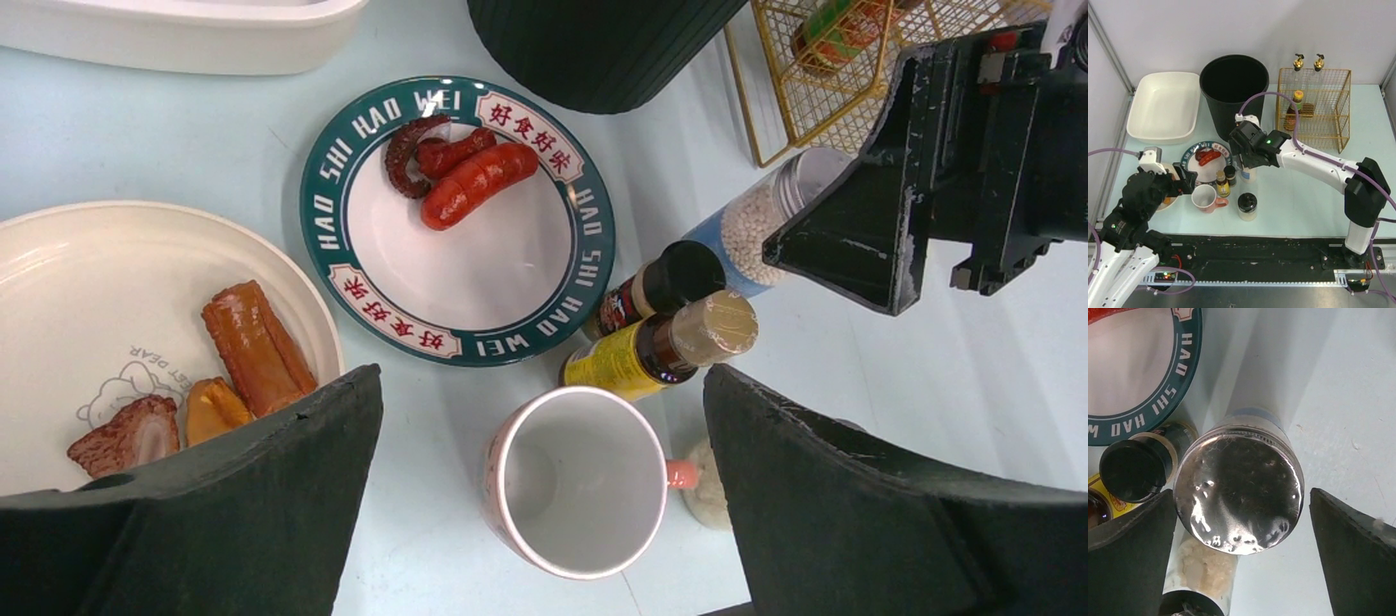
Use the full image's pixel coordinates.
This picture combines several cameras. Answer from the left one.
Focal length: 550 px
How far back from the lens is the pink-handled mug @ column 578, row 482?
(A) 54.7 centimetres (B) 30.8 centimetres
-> B
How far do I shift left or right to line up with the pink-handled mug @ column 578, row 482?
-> 1.8 centimetres right.
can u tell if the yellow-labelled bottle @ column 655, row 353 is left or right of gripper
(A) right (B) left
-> A
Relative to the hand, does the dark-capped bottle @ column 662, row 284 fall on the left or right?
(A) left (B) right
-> B
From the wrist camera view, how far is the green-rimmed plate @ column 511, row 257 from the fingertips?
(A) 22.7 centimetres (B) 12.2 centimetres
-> A
